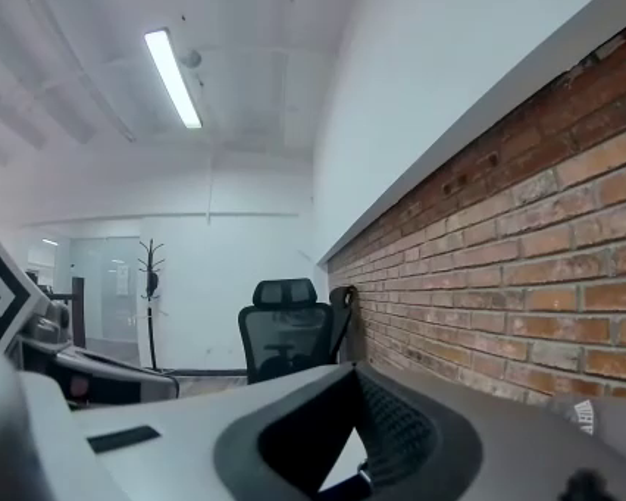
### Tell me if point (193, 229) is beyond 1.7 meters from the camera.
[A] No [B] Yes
[B] Yes

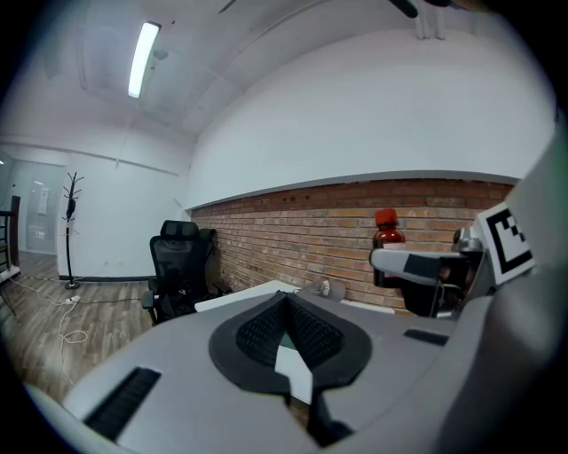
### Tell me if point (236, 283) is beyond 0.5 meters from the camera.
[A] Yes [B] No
[A] Yes

